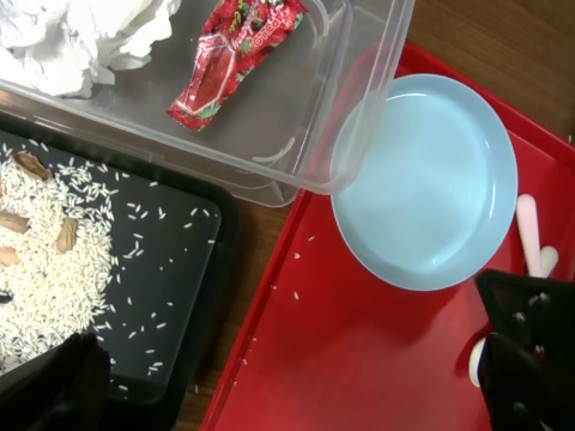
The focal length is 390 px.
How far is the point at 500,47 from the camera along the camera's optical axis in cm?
37.2

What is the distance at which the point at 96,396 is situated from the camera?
3.59 inches

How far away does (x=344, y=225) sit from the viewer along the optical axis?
1.047ft

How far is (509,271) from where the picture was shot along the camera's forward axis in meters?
0.375

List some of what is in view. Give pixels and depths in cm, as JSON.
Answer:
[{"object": "white tissue", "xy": [78, 36], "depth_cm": 25.5}, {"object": "red wrapper", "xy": [240, 54], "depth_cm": 28.8}]

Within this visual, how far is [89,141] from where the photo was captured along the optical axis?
0.910 feet

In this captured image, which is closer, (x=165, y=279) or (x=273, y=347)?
(x=165, y=279)

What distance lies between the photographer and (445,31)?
0.355 metres

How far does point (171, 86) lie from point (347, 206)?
0.550ft

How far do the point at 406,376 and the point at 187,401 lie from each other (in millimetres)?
194

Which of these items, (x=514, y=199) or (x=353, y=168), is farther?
(x=514, y=199)

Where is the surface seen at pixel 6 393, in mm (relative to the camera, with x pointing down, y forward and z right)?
(30, 65, -47)

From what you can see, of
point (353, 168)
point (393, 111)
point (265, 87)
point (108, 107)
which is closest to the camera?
point (353, 168)

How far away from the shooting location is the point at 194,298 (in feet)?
0.991

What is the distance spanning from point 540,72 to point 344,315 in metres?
0.314

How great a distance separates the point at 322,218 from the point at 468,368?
0.686 ft

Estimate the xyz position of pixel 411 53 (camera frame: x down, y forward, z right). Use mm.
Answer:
(-140, 331, 107)

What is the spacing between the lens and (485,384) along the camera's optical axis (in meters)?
0.092
